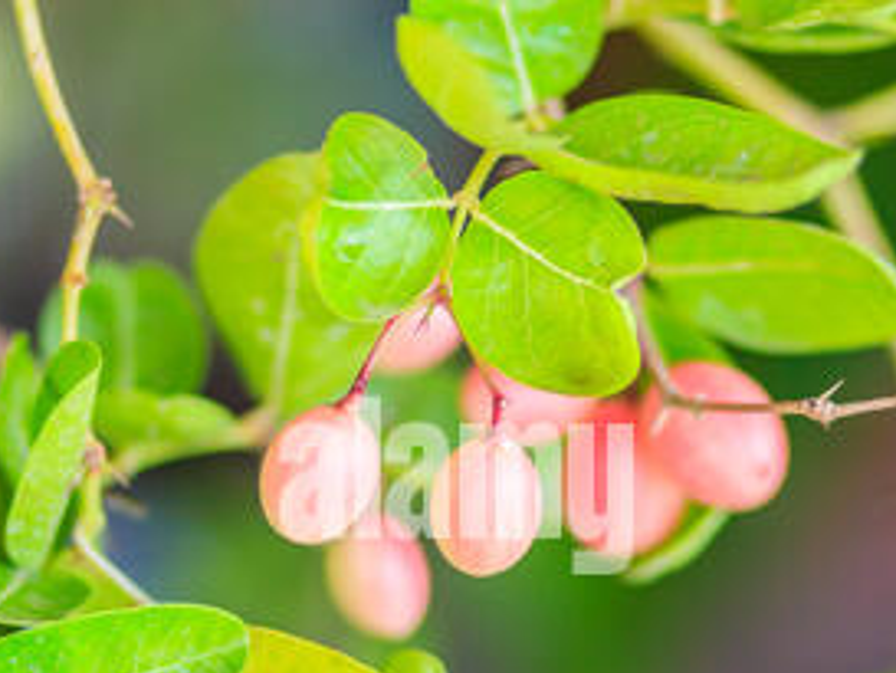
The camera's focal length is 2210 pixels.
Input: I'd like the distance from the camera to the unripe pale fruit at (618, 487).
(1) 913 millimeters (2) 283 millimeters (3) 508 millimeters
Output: 2
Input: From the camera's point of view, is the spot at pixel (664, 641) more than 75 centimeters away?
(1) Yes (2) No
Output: 2
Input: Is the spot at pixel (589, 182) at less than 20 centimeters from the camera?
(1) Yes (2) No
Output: 2
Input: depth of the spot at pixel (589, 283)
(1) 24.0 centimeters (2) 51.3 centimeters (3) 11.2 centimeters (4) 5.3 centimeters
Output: 1
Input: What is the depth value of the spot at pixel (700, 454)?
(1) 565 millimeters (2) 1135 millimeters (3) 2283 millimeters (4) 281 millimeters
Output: 4
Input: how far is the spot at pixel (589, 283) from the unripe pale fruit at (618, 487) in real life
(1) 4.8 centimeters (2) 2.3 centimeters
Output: 1
